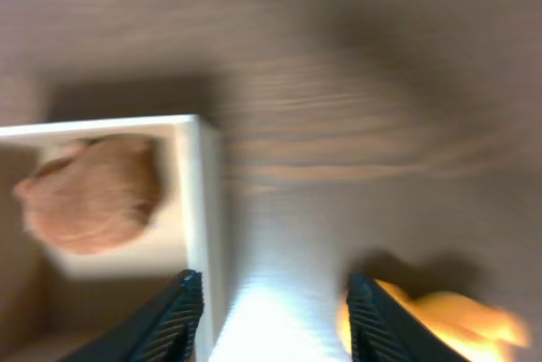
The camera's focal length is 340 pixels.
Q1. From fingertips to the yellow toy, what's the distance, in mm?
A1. Roughly 253mm.

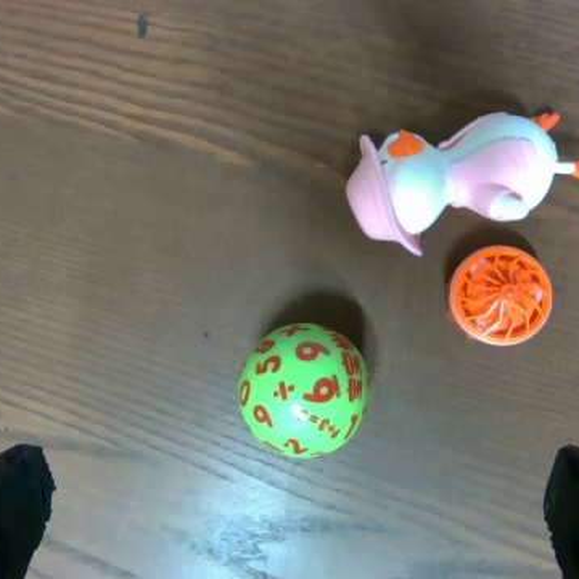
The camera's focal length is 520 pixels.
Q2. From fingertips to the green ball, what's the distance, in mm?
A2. Roughly 141mm.

